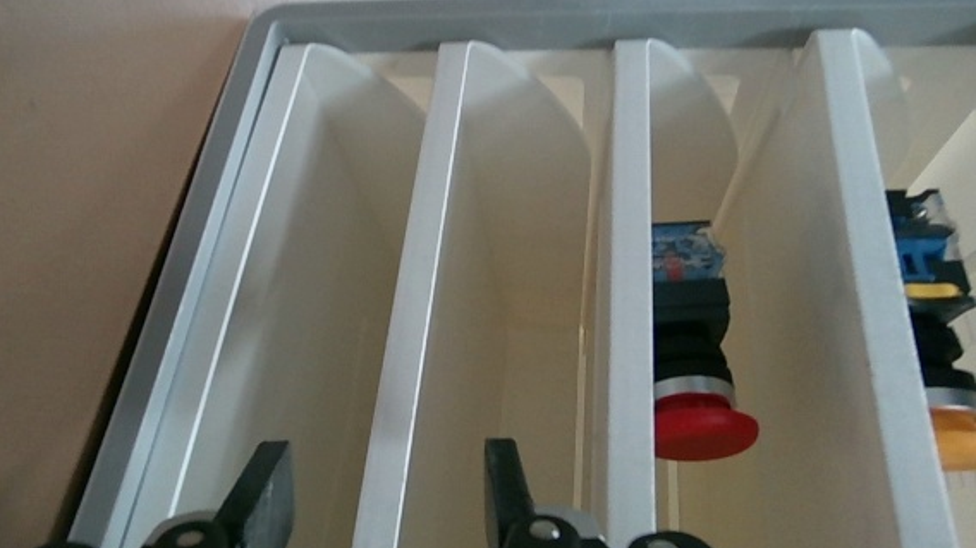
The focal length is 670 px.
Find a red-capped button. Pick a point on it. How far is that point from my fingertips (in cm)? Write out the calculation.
Where the fingertips would meet: at (389, 475), depth ≈ 16.4 cm
Red-capped button: at (698, 426), depth ≈ 20.1 cm
Ahead = object depth − fingertip depth = 20.1 − 16.4 = 3.7 cm
Right of the fingertips ≈ 9.1 cm
Down from the fingertips ≈ -0.1 cm
Total distance = √(ahead² + right² + down²) = √(3.7² + 9.1² + (-0.1)²) = 9.8 cm
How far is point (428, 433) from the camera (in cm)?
20.8
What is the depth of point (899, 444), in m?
0.163
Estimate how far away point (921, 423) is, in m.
0.164
